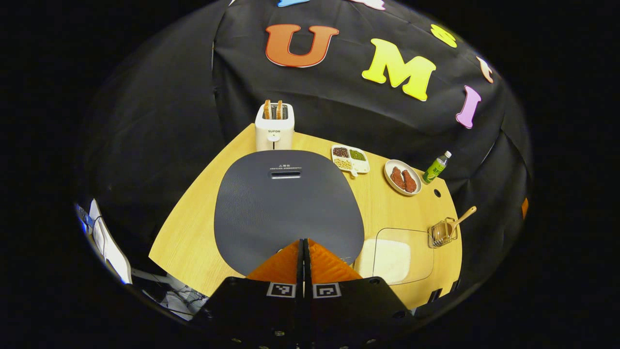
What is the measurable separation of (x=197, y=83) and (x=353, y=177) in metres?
0.821

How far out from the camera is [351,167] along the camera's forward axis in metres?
0.518

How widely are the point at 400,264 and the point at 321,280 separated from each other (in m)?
0.370

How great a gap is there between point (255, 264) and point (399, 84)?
31.40 inches

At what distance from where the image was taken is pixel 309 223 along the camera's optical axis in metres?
0.176

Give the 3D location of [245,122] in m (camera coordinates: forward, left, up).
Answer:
(0.728, 0.342, 0.325)

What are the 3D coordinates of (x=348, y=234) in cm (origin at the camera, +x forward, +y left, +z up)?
(17.5, -4.9, -8.1)

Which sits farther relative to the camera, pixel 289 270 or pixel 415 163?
pixel 415 163

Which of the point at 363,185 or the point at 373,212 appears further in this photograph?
the point at 363,185

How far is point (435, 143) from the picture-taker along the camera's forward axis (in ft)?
1.934

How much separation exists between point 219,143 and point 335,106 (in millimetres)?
686

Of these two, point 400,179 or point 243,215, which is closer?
point 243,215

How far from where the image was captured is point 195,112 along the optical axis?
1.735ft

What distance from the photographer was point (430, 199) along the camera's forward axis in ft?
1.577

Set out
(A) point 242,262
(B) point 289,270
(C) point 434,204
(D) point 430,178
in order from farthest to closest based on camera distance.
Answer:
(D) point 430,178
(C) point 434,204
(A) point 242,262
(B) point 289,270

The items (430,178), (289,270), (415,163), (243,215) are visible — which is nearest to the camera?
(289,270)

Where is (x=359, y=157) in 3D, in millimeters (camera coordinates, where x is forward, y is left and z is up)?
(570, -191, 83)

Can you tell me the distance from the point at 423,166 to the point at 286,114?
2.520ft

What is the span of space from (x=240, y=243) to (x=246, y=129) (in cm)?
57.3

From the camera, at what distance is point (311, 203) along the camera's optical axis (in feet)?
0.637

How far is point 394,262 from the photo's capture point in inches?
11.61

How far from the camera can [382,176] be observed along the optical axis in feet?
1.733

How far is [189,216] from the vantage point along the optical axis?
29.4 centimetres
